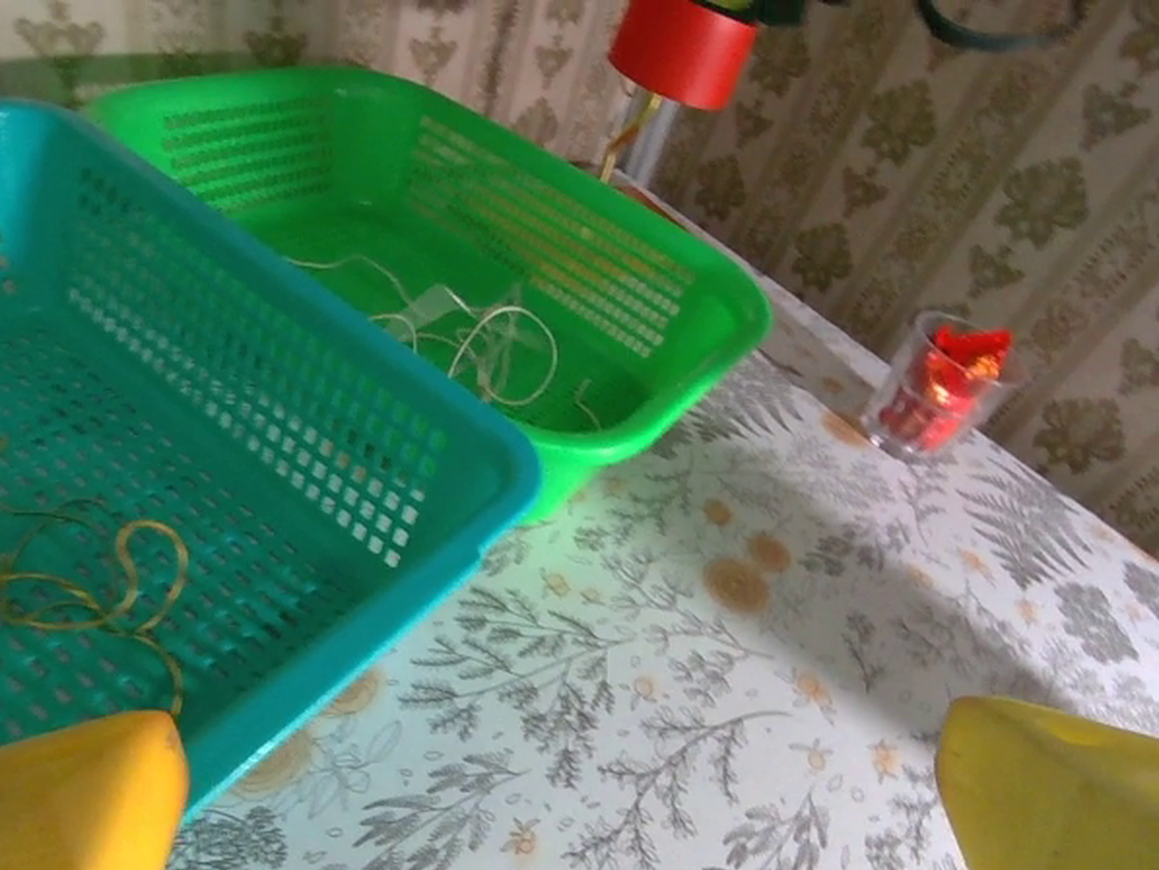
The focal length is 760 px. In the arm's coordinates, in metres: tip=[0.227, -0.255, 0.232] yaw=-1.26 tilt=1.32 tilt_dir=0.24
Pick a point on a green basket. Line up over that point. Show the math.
Green basket: at (694, 292)
Spot straight below the gripper: below the picture
Offset right in the picture ≈ 0.134 m
Offset up in the picture ≈ 0.408 m
Picture right, in the arm's axes = (cos(yaw), sin(yaw)) = (cos(-1.26), sin(-1.26)) = (0.306, -0.952)
Picture up, in the arm's axes = (-sin(yaw), cos(yaw)) = (0.952, 0.306)
Move = offset right × picture right + offset up × picture up = 0.134 × (0.306, -0.952) + 0.408 × (0.952, 0.306) = (0.429, -0.003) m
Goal = tip + move = (0.227, -0.255) + (0.429, -0.003) = (0.656, -0.258) m
Distance to move = √(0.429² + (-0.003)²) = 0.429 m
Lined up already (within 0.02 m)? 0.429 ≥ 0.02, so no
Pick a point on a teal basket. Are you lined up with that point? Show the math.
Teal basket: at (404, 416)
Spot straight below the gripper: below the picture
Offset right in the picture ≈ -0.031 m
Offset up in the picture ≈ 0.208 m
Picture right, in the arm's axes = (cos(yaw), sin(yaw)) = (cos(-1.26), sin(-1.26)) = (0.306, -0.952)
Picture up, in the arm's axes = (-sin(yaw), cos(yaw)) = (0.952, 0.306)
Move = offset right × picture right + offset up × picture up = -0.031 × (0.306, -0.952) + 0.208 × (0.952, 0.306) = (0.189, 0.093) m
Goal = tip + move = (0.227, -0.255) + (0.189, 0.093) = (0.416, -0.162) m
Distance to move = √(0.189² + 0.093²) = 0.211 m
Lined up (within 0.02 m)? 0.211 ≥ 0.02, so no
